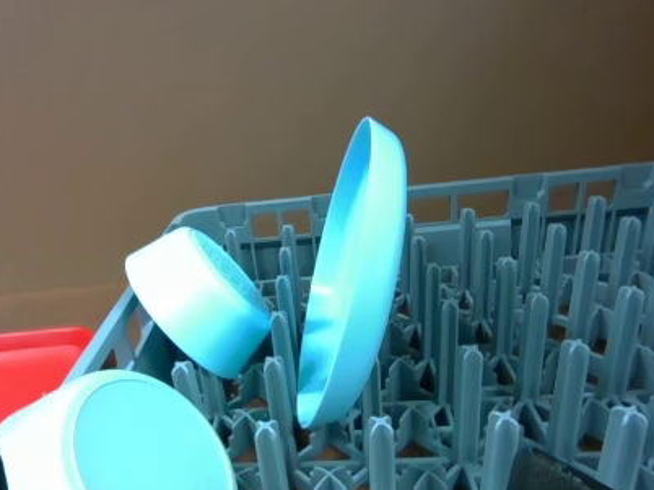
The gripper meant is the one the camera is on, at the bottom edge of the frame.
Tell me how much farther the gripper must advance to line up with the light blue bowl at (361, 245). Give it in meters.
0.146
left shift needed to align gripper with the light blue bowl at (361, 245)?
nope
